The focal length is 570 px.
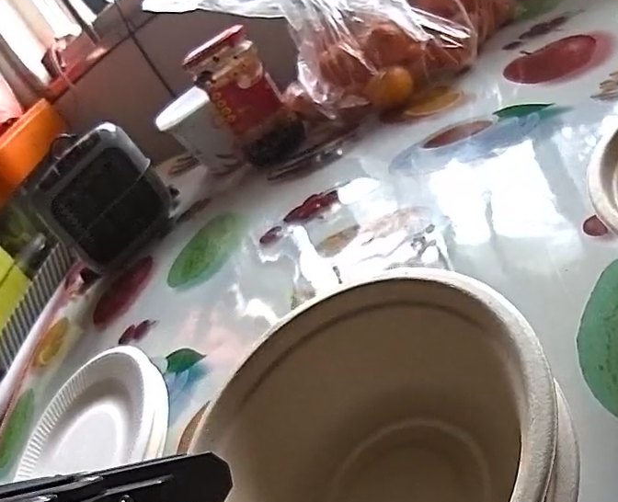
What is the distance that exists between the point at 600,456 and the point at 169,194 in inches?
20.97

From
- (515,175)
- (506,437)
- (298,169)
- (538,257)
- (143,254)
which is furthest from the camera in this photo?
(143,254)

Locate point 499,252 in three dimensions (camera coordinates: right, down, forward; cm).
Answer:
(9.5, -0.1, 27.6)

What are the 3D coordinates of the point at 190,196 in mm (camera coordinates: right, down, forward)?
(-135, -66, 635)

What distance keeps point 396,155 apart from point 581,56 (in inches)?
6.67

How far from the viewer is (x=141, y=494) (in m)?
0.158

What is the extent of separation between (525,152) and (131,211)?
40.2 centimetres

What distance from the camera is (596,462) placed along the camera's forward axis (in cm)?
16.5

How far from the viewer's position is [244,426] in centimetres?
20.2

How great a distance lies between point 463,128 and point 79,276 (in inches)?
19.72

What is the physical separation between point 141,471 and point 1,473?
0.399m

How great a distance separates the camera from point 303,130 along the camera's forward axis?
56.2cm

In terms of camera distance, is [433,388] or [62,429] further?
[62,429]

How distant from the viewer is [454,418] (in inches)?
7.11

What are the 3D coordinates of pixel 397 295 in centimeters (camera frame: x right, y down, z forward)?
(3.0, 1.5, 18.8)

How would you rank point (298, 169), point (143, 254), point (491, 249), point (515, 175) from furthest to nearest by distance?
point (143, 254) > point (298, 169) > point (515, 175) > point (491, 249)

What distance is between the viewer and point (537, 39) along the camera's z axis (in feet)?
1.566

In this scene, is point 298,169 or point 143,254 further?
point 143,254

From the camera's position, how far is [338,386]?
0.203 m

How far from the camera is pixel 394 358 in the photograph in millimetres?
193

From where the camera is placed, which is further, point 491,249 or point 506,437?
point 491,249

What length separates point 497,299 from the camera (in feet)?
0.509

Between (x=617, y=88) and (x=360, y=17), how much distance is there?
25.0 cm
